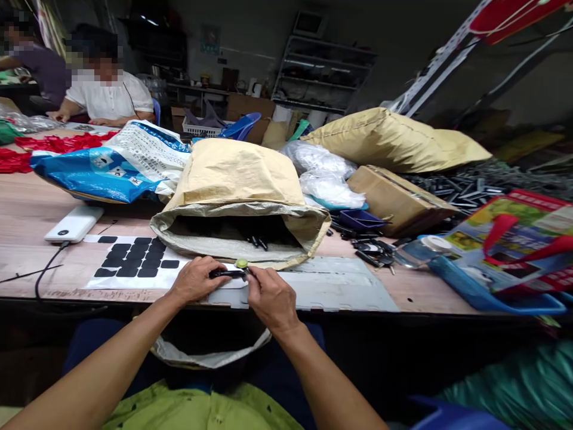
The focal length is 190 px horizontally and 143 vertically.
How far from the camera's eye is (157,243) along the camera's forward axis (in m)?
0.42

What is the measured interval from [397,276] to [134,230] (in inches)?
29.30

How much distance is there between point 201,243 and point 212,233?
5.4cm

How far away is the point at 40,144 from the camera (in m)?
0.56

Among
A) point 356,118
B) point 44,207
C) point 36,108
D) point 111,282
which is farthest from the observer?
point 36,108

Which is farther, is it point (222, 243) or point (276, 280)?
point (222, 243)

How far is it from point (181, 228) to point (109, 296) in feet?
0.83

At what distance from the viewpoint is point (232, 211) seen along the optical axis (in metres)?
0.46

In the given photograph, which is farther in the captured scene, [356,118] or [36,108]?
[36,108]

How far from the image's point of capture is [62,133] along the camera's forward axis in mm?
711

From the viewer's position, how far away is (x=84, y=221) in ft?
1.22

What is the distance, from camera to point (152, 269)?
0.36 metres

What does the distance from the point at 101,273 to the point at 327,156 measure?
984 mm

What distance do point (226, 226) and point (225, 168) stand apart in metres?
0.23

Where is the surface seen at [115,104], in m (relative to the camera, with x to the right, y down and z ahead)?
(-1.094, -0.959, 0.976)

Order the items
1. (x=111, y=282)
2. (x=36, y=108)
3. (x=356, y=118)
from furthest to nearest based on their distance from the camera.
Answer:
(x=36, y=108), (x=356, y=118), (x=111, y=282)

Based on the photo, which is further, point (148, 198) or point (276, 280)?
point (148, 198)

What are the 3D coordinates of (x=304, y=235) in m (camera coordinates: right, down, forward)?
(0.044, 0.074, 0.549)

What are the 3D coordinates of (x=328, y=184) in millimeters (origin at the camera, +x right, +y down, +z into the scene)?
(144, -150, 758)

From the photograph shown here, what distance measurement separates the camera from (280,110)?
3.39 m

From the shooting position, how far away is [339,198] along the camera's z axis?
30.18 inches

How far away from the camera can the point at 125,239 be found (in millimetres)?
397

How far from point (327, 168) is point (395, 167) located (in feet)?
1.21
